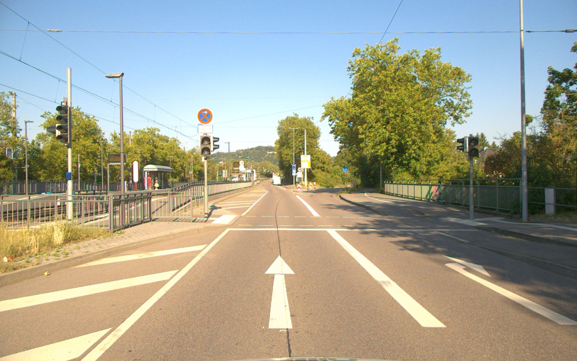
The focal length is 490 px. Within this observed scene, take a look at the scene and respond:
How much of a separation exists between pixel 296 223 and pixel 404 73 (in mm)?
33030

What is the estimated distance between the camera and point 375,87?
4801 cm

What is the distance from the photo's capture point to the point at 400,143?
150 feet

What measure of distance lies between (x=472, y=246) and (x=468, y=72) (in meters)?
37.3

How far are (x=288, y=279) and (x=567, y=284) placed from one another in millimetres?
4232

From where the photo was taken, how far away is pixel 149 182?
2396 inches

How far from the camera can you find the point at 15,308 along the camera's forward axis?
5725mm

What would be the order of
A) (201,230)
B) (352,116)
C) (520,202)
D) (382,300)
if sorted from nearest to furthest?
1. (382,300)
2. (201,230)
3. (520,202)
4. (352,116)

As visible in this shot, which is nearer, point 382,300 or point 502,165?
point 382,300

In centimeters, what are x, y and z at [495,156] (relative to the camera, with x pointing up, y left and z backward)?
(95, -950, -2284)

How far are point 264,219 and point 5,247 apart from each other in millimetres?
11636

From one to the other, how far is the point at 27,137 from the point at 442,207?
4850cm

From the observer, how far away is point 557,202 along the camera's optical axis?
1691 cm

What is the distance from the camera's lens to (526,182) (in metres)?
18.6

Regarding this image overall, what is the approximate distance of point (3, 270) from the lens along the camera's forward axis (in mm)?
7063

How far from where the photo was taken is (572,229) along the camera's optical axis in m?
13.2

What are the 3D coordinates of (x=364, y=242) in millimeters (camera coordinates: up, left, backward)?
(-1550, -1781, -12166)

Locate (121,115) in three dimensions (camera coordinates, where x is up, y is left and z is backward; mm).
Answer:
(1865, 5431, -15335)

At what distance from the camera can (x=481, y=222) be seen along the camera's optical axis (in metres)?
17.4

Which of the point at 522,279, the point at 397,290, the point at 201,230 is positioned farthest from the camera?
the point at 201,230

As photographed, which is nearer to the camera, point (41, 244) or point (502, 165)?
point (41, 244)

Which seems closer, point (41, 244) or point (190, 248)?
point (41, 244)

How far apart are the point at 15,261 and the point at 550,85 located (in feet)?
91.7
